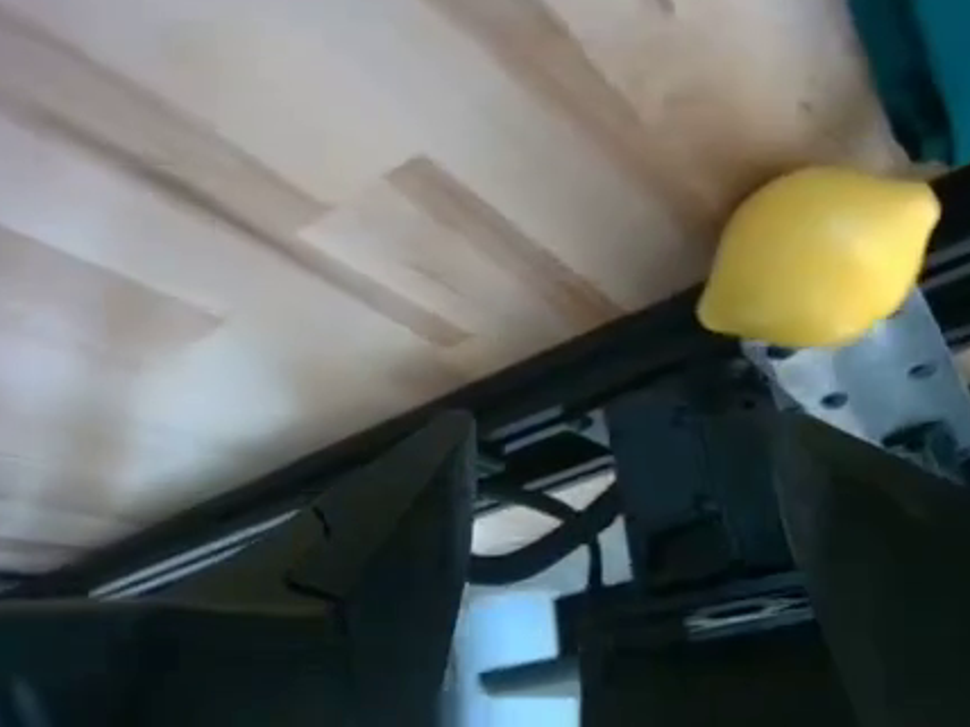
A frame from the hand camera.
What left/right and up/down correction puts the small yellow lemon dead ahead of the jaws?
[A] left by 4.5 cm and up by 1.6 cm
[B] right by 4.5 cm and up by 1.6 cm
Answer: B
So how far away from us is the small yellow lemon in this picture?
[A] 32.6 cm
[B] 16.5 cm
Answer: B
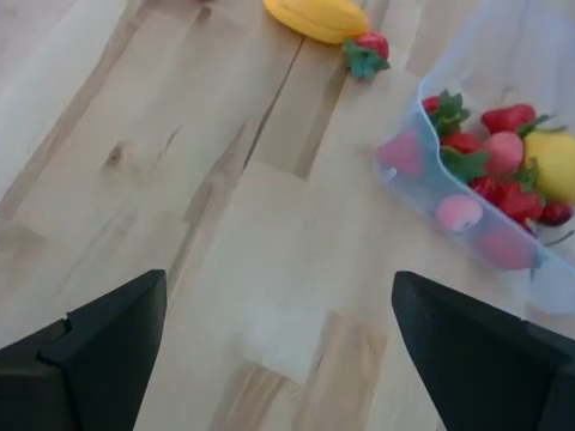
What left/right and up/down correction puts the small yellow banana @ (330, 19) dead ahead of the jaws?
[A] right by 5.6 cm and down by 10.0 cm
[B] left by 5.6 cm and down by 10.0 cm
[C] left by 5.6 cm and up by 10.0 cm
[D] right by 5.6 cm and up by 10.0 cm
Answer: D
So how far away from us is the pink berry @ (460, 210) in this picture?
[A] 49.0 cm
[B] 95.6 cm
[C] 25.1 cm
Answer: C
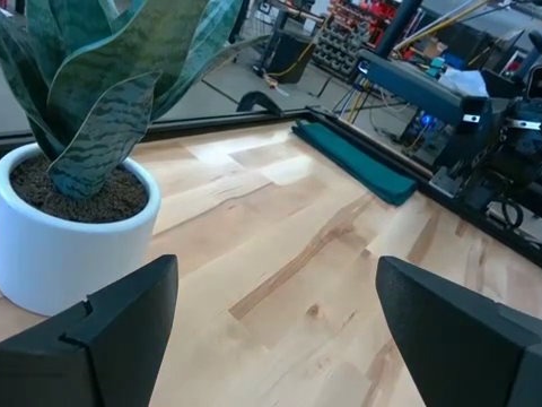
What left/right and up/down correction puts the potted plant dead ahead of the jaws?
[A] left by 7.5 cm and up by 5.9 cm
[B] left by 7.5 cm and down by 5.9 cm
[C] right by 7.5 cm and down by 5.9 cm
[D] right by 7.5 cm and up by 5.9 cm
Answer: A
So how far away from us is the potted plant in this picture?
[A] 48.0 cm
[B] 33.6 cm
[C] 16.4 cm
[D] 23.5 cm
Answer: C
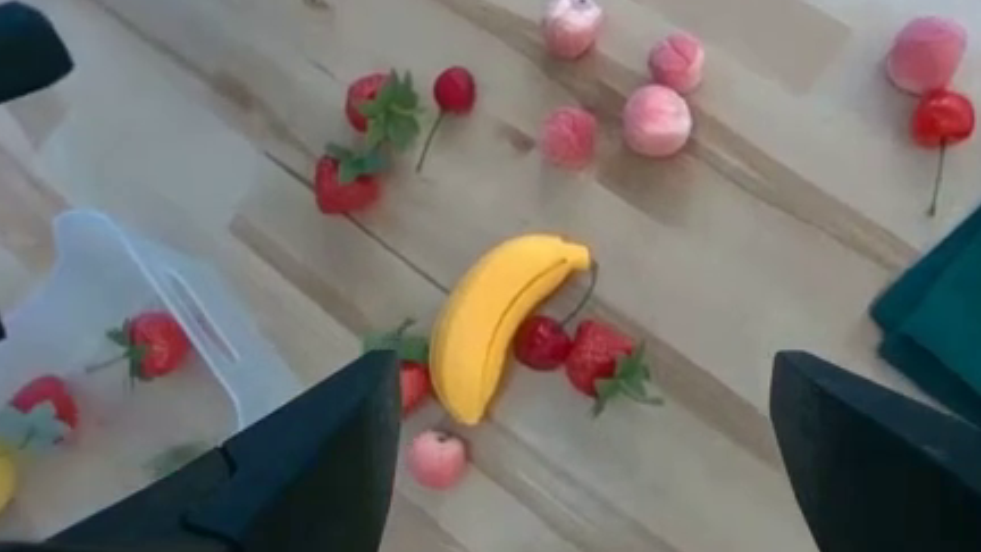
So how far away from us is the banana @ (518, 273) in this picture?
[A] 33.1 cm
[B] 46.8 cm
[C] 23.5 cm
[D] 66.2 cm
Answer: A
